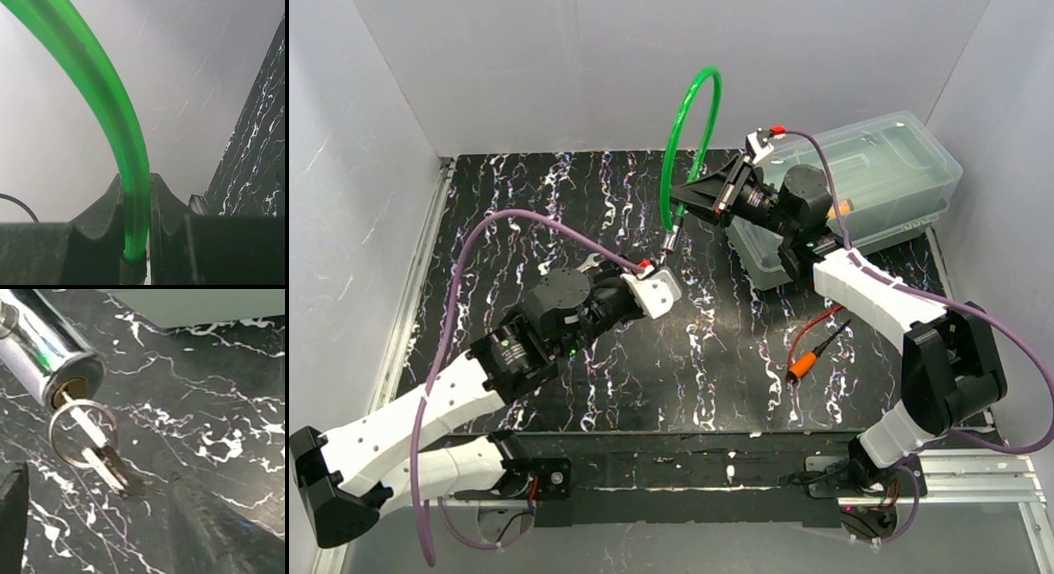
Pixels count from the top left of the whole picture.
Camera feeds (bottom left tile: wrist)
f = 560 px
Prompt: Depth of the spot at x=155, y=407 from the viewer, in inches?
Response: 21.0 in

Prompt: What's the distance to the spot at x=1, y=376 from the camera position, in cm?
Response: 68.4 cm

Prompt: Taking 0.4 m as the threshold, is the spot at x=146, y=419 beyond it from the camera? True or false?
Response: True

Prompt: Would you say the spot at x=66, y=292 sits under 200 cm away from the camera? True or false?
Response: True

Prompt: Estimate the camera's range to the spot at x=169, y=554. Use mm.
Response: 468 mm

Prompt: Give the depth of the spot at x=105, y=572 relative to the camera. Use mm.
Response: 495 mm

